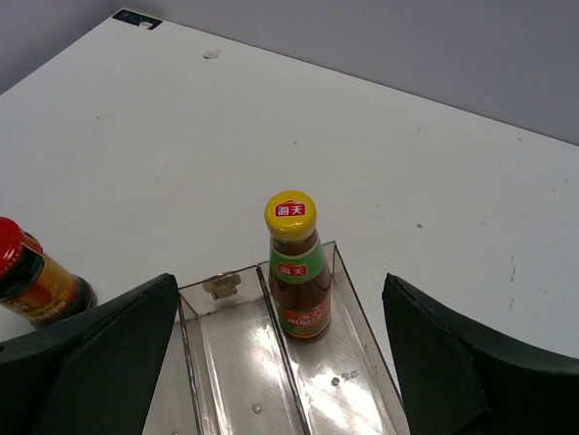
Tell the distance of the fingers tips to the yellow cap at 289,211.
Answer: 9.8 cm
what depth is the spice jar at 22,279 at
Answer: 32.5 cm
Test item: indicate whether the spice jar at 22,279 is located left or right of the gripper.
Answer: Left
